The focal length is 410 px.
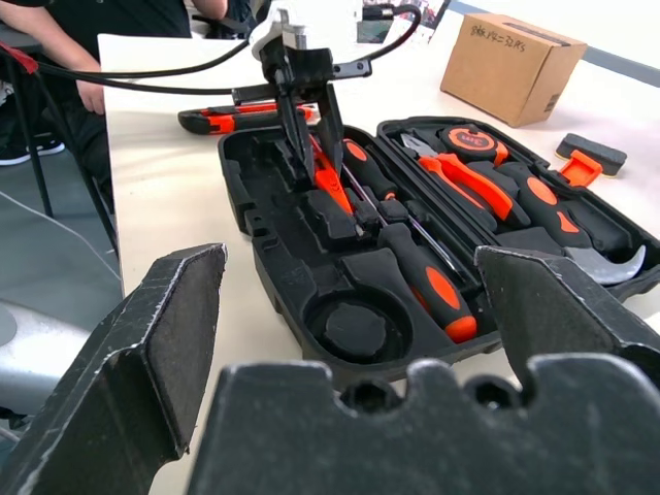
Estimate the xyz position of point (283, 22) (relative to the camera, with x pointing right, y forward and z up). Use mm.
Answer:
(-26, 257, 141)

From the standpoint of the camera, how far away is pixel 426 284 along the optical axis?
241 mm

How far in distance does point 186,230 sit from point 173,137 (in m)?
0.139

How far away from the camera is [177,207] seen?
0.299 m

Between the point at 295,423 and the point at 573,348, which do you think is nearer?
the point at 295,423

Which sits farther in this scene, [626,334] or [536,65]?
[536,65]

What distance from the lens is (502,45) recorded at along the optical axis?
48.8cm

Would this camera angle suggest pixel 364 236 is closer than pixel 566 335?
No

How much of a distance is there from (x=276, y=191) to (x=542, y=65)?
1.228 feet

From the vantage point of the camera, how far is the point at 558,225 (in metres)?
0.304

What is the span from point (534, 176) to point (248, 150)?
24.9cm

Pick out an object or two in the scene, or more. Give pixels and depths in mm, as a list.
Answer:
- person [61, 32]: 874 mm

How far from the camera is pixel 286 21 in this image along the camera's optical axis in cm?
25.2

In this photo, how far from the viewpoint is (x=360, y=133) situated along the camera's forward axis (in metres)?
0.370

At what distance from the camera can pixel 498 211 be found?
1.027ft

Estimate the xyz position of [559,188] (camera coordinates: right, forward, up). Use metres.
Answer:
(0.201, 0.345, 0.049)

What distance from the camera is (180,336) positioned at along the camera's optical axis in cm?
6.9

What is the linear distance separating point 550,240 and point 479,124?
0.173 metres
